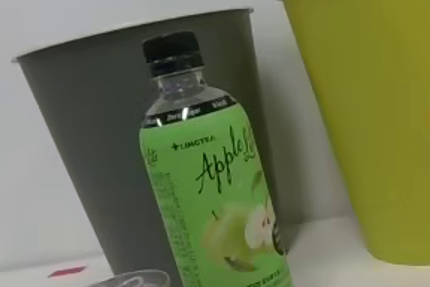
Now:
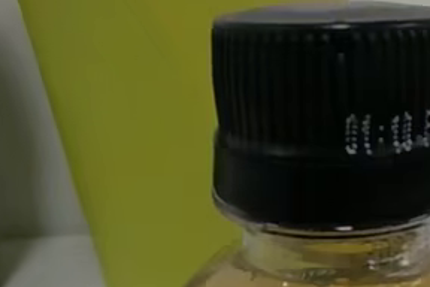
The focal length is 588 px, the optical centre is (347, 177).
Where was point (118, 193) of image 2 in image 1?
[371, 154]
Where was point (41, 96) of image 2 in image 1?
[301, 112]
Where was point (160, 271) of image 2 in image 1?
[406, 211]
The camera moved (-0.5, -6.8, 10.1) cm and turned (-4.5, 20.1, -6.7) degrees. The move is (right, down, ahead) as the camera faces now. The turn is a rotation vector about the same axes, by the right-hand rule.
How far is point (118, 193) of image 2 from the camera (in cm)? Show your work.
In image 1: (371, 154)
Lens distortion: small
With the camera's turn undone = (371, 154) rotated by (4.5, -20.1, 6.7) degrees = (164, 95)
Shift in y = 95 − 193 = -98 px
Pixels from centre = 95 − 177 = -82 px
Depth = (focal length × move down − pixels from centre × move ahead) / shift = (588 × (-6.8) − (-82) × 10.1) / (-98) = (-3998.4 − (-828.2)) / (-98) = -3170.2 / (-98) = 32.3 cm
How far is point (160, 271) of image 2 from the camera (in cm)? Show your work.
In image 1: (406, 211)
Lens distortion: small
With the camera's turn undone = (406, 211) rotated by (4.5, -20.1, 6.7) degrees = (195, 159)
Shift in y = 159 − 271 = -112 px
Pixels from centre = 159 − 177 = -18 px
Depth = (focal length × move down − pixels from centre × move ahead) / shift = (588 × (-6.8) − (-18) × 10.1) / (-112) = (-3998.4 − (-181.8)) / (-112) = -3816.6 / (-112) = 34.1 cm
